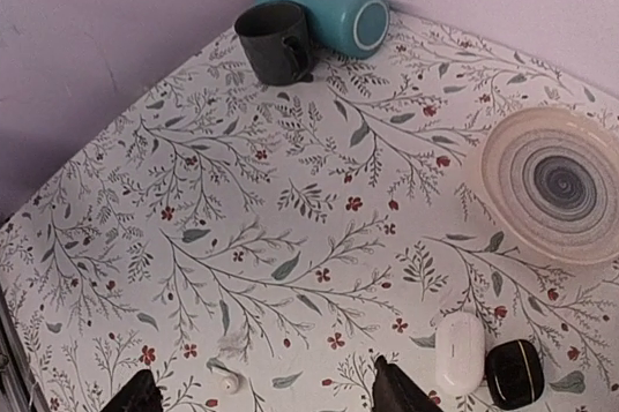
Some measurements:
With the dark mug as reference, camera depth of the white charging case seen at (x=461, y=335): closer.
The dark mug is placed, relative to the white charging case seen at (x=461, y=335), to the left in this shot.
Along the image's vertical axis, the white charging case seen at (x=461, y=335) is displaced from the dark mug in this direction: down.
